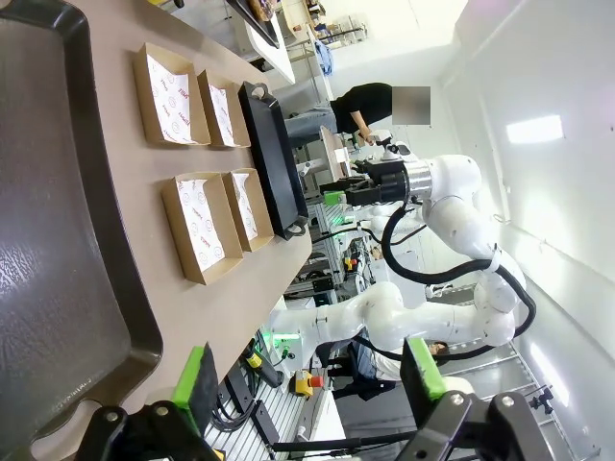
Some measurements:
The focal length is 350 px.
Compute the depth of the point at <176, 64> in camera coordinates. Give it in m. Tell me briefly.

The camera is separated from the point at <176, 64> by 0.470m.

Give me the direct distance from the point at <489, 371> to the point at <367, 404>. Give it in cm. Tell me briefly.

The actual distance between the point at <489, 371> and the point at <367, 404> is close to 176.1cm.

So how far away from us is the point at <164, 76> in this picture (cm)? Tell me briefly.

Relative to the camera, the point at <164, 76> sits at a depth of 45.2cm.

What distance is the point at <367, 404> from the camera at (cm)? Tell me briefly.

The range from the camera to the point at <367, 404> is 339.1cm.

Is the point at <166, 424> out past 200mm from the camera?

No.

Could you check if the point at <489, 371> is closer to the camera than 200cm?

No.

